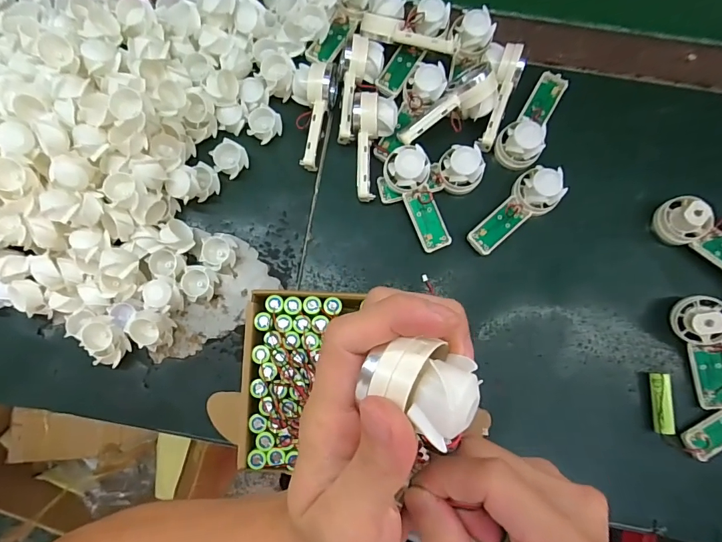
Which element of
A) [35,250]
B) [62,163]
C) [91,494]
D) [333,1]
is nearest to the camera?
[62,163]

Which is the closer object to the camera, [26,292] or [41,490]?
[26,292]

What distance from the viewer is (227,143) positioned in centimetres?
37.4

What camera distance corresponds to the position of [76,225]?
0.325 meters

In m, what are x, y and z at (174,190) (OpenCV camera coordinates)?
(-0.160, -0.068, 0.353)

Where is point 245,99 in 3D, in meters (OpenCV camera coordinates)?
(-0.106, -0.156, 0.384)

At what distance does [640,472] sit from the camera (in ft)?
1.191

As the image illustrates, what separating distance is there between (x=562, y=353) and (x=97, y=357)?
40.2cm

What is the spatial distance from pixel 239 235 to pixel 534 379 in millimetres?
293

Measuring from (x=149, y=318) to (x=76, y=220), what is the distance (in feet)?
0.308

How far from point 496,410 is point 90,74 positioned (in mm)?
438

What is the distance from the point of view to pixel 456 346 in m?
0.158

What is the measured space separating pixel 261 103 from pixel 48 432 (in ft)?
2.586

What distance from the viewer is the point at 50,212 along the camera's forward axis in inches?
11.98

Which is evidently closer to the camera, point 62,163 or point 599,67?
point 62,163

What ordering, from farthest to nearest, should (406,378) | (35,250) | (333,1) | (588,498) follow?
(333,1), (35,250), (588,498), (406,378)

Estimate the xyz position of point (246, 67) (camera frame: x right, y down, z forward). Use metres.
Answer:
(-0.104, -0.184, 0.383)

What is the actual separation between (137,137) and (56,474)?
2.602 ft

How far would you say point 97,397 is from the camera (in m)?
0.351

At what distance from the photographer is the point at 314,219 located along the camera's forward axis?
0.384m

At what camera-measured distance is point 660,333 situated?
1.238ft

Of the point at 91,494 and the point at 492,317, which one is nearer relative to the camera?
the point at 492,317

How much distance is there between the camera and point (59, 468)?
0.775m
